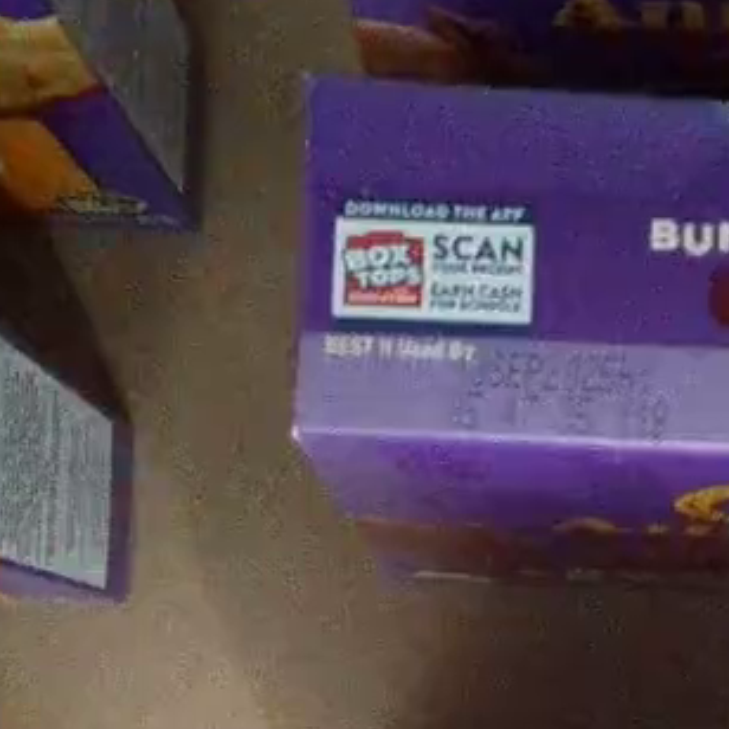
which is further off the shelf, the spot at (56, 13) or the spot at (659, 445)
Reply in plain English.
It's the spot at (659, 445).

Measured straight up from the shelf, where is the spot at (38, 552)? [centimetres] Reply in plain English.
Its height is 7.5 cm.

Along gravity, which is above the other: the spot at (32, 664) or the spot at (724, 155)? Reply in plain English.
It's the spot at (724, 155).

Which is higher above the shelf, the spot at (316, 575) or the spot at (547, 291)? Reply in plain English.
It's the spot at (547, 291).

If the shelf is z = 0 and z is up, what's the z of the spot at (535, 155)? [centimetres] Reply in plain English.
It's 20.0 cm up.

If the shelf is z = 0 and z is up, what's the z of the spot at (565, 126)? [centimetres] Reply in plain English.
It's 20.0 cm up.

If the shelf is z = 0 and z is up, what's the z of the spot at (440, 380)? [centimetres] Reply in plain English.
Its height is 20.1 cm.

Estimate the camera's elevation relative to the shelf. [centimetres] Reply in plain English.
It's 37.4 cm up.

